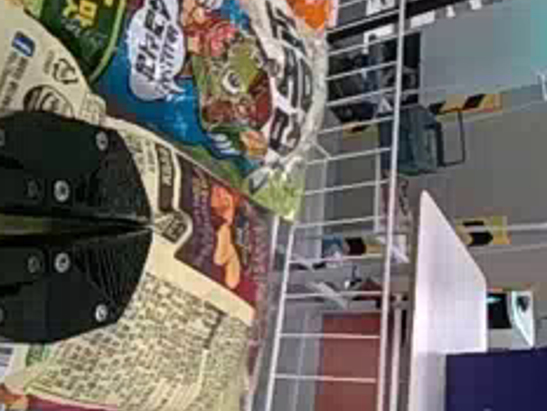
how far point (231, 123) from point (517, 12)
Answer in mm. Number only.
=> 2579
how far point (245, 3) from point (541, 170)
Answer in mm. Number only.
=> 2005
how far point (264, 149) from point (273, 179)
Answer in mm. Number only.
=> 28
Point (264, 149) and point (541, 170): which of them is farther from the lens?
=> point (541, 170)
